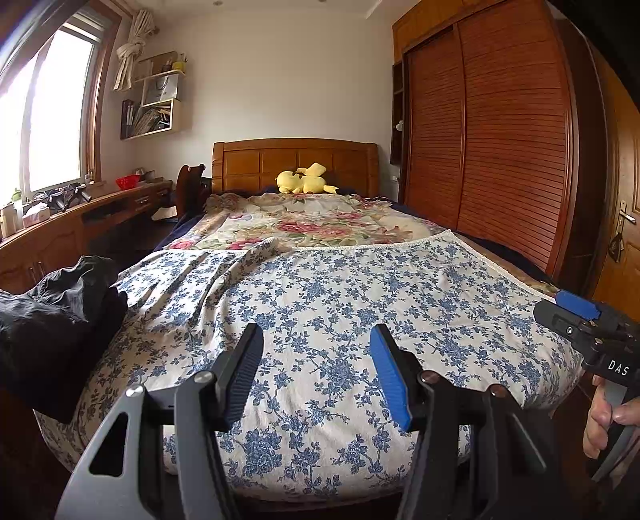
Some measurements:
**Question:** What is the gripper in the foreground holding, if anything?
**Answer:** Nothing, its jaws are open

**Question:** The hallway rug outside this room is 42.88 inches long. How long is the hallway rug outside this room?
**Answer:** 42.88 inches

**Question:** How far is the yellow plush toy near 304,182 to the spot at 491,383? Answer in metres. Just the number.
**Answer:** 1.783

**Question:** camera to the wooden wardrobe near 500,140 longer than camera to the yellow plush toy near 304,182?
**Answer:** No.

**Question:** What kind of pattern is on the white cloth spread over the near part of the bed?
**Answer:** Blue floral print

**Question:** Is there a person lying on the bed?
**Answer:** No, nobody is lying on the bed.

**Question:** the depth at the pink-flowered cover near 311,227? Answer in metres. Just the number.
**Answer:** 1.232

